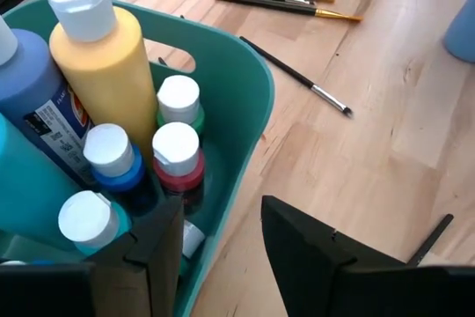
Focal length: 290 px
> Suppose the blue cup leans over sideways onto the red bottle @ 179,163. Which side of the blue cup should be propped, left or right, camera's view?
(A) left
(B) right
A
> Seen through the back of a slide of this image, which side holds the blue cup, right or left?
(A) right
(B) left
B
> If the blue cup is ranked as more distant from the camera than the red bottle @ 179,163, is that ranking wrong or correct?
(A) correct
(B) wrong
A
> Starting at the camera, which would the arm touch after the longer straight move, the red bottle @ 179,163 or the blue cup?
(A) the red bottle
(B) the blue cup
B
